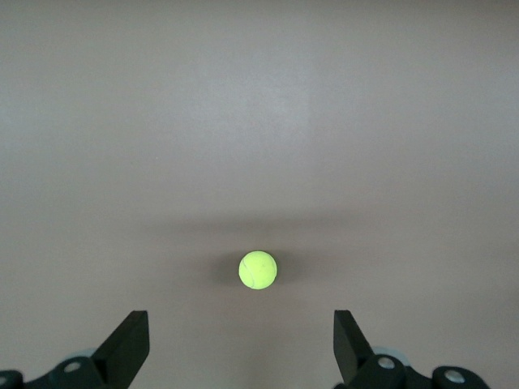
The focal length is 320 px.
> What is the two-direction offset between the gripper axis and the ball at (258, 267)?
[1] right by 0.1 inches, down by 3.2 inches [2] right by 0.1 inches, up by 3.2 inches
1
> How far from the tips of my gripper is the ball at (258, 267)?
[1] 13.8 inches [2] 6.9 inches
1
